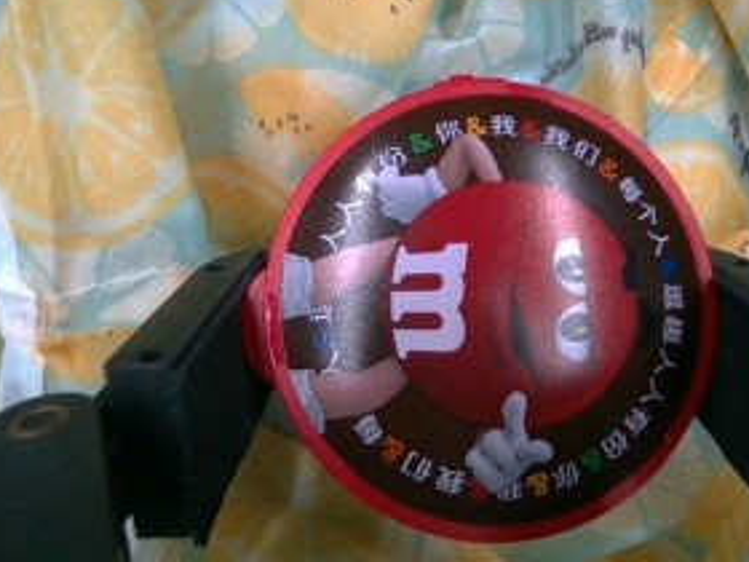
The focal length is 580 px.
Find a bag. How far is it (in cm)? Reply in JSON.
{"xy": [710, 81], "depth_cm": 16.3}
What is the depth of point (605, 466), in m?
0.082
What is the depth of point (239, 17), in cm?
14.2
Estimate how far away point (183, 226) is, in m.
0.109
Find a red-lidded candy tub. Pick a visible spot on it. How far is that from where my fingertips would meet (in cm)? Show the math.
Where the fingertips would meet: at (467, 274), depth ≈ 11.2 cm
Red-lidded candy tub: at (485, 309), depth ≈ 8.1 cm
Forward = object depth - fingertip depth = 8.1 - 11.2 = -3.1 cm
Right of the fingertips ≈ 0.0 cm
Down from the fingertips ≈ 0.3 cm
Distance = √(forward² + right² + down²) = √((-3.1)² + 0.0² + 0.3²) = 3.1 cm
